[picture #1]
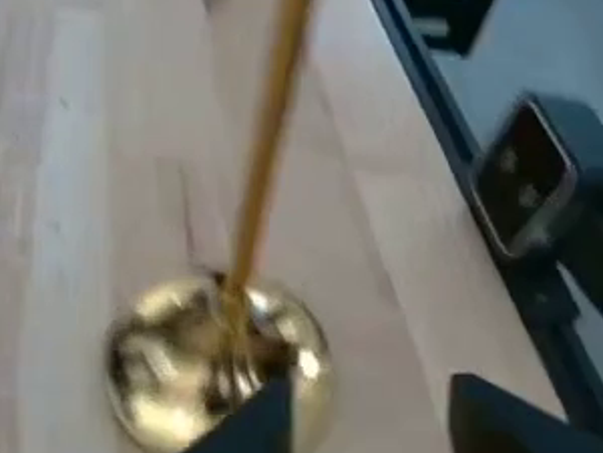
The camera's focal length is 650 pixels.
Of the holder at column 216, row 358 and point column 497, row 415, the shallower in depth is point column 497, row 415.
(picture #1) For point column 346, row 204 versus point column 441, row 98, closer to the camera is point column 346, row 204.
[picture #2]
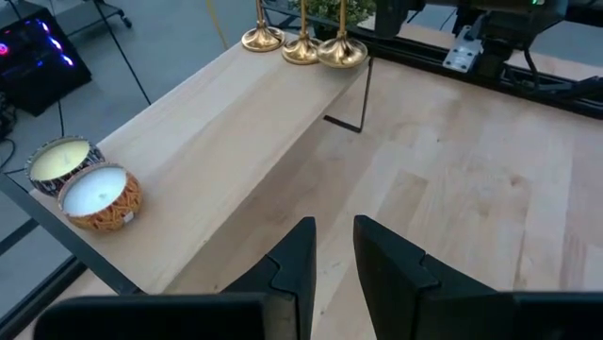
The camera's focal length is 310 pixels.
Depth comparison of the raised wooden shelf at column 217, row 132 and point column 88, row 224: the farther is the raised wooden shelf at column 217, row 132.
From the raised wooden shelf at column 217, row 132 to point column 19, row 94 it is 2247mm.
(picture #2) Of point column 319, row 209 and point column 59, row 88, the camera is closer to point column 319, row 209.
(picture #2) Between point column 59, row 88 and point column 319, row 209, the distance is 2334mm.
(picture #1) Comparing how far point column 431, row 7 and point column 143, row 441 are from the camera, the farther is point column 431, row 7.
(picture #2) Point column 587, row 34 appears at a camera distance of 723mm.
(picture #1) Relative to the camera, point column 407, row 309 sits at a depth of 218mm.
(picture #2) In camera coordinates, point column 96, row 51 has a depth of 2348mm.
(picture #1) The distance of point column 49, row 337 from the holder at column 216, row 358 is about 51mm.
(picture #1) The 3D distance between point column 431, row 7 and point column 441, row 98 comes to 373mm.
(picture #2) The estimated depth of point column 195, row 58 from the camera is 2235mm.
